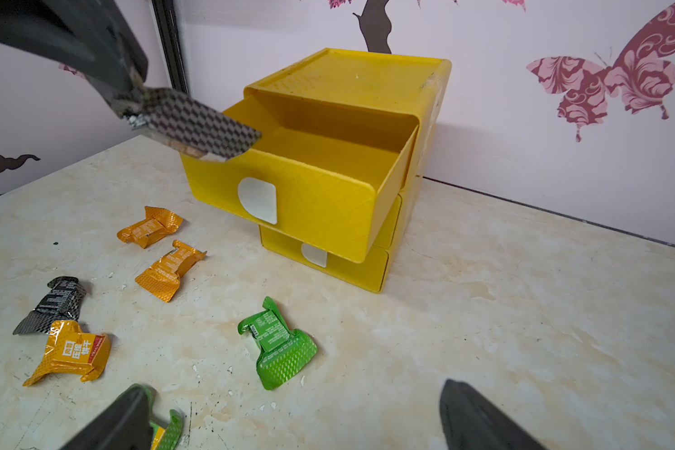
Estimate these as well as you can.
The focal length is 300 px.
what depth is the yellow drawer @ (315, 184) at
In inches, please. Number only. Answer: 8.6
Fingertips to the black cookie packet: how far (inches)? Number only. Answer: 16.1
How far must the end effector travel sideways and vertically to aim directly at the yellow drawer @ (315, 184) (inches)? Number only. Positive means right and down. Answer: +0.4, -0.6
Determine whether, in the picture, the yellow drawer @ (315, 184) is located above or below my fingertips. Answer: above
